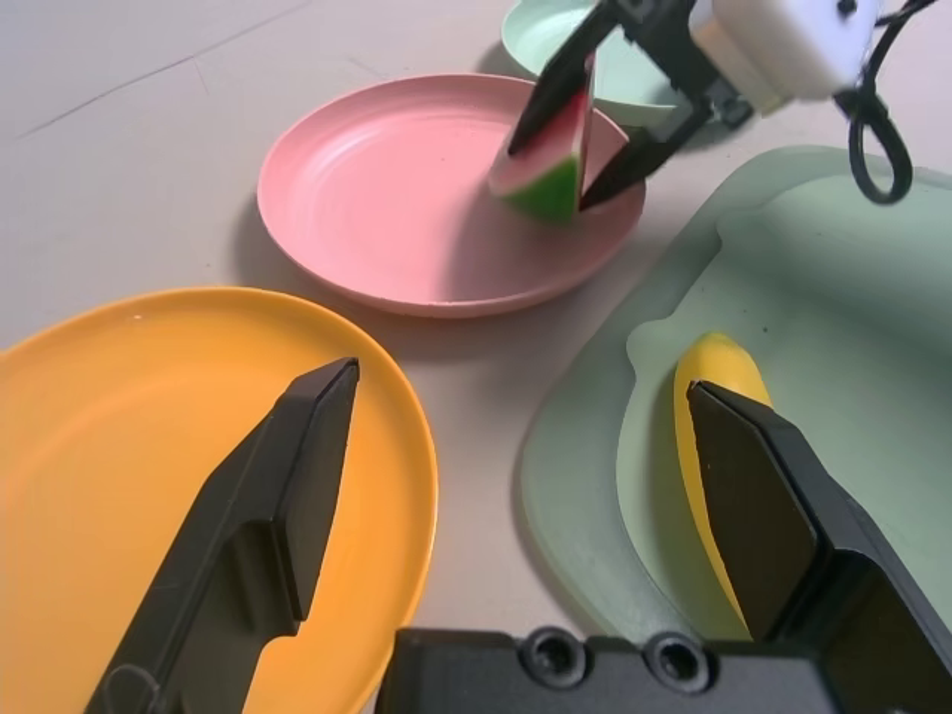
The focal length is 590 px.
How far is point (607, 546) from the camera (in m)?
0.21
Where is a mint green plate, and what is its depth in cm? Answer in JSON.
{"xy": [632, 78], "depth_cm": 39.8}
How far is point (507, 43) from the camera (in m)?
0.41
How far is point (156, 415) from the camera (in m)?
0.24
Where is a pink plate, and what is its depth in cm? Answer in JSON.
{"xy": [402, 207], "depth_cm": 32.4}
